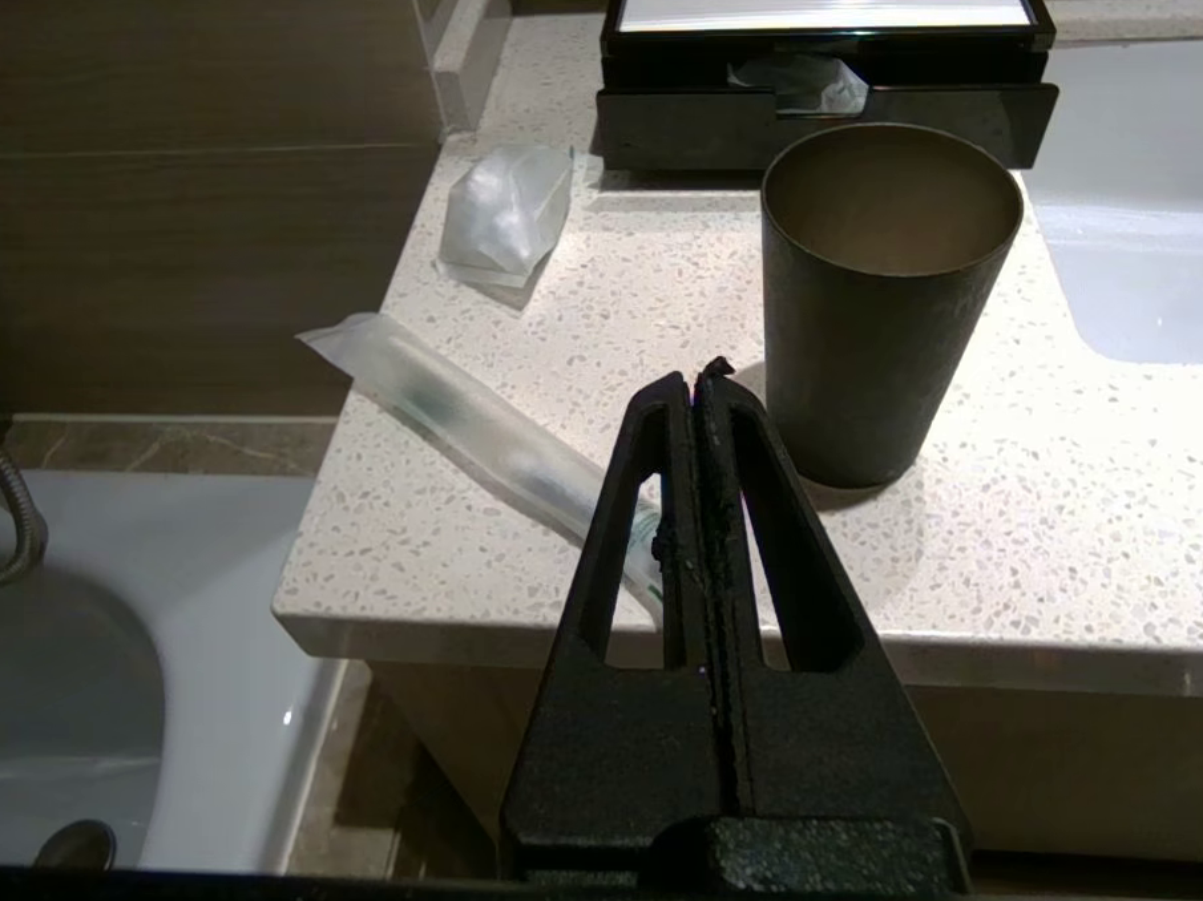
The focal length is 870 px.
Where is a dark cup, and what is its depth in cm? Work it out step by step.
Pixel: (888, 197)
Endpoints: (763, 255), (965, 344)
Apparent span = √((965 − 763)² + (344 − 255)²) = 221 px
True span ≈ 6.8 cm
Depth = focal length × true span ÷ apparent span = 870 × 6.8 ÷ 221 = 26.8 cm
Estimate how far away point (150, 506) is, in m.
0.639
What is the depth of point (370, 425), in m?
0.362
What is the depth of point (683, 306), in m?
0.395
